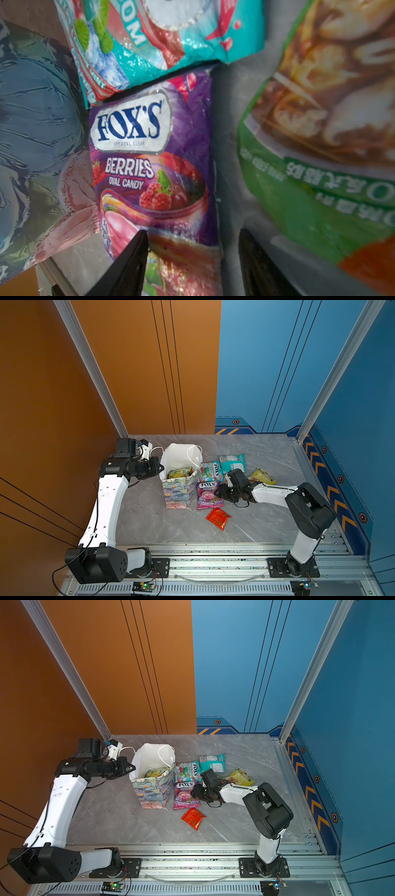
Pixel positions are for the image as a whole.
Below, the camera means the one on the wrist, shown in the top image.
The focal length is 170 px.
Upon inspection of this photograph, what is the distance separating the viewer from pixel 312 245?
76 millimetres

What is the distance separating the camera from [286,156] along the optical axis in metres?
0.07

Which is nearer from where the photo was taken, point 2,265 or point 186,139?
point 186,139

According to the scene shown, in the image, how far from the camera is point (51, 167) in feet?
0.46

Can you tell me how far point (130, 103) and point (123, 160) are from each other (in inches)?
1.47

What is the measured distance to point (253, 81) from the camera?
85 mm

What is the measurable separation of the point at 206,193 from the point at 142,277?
0.172 feet

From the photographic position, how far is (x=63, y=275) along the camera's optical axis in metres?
0.36

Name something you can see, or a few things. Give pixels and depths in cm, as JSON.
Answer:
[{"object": "purple candy packet", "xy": [151, 153], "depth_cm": 9.7}]

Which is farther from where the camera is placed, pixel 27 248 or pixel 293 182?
pixel 27 248

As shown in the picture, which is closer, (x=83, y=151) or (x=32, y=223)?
(x=32, y=223)

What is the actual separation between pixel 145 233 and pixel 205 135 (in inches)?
2.33

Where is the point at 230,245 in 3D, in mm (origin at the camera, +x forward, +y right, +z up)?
(106, 20, -57)

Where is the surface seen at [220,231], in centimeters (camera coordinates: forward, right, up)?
(10.9, 1.4, -5.1)

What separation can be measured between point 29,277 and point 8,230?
0.65 metres

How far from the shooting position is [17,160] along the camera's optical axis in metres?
0.12

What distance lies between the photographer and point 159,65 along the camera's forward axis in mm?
95

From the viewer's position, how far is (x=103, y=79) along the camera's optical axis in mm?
117
